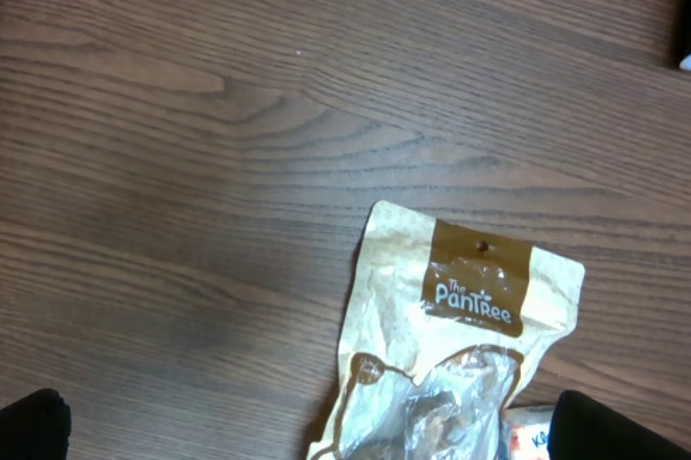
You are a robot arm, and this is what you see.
How far forward must the end effector still travel before its fingertips come level with the beige snack pouch located at (465, 300)?
a. 3.5 inches
b. 7.0 inches

b

Do I correct left or right to get aligned with the beige snack pouch located at (465, 300)?
a. left
b. right

b

